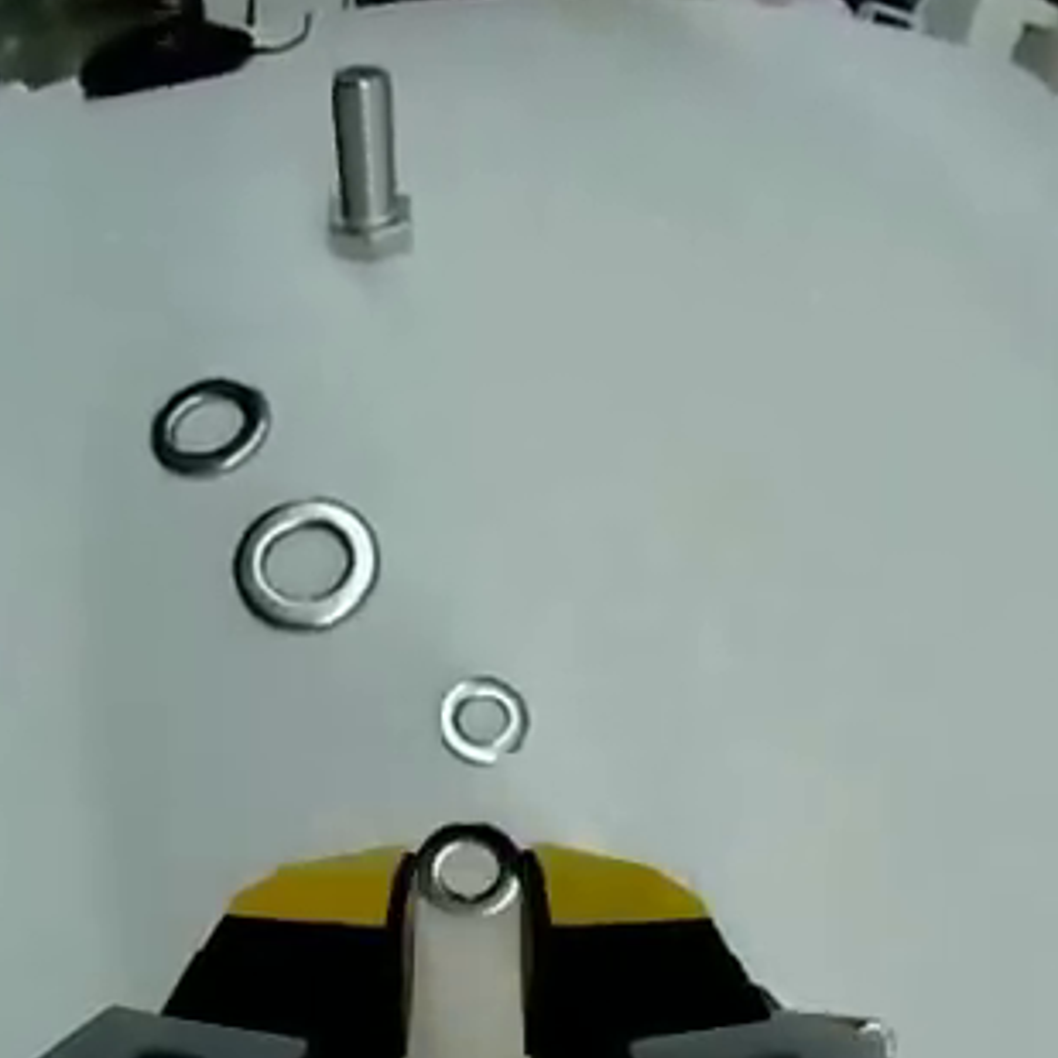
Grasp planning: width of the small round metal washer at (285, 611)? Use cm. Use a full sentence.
The span of the small round metal washer at (285, 611) from edge to edge is 3.6 cm.
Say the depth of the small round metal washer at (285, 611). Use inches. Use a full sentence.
The small round metal washer at (285, 611) sits 6.8 in from the camera.
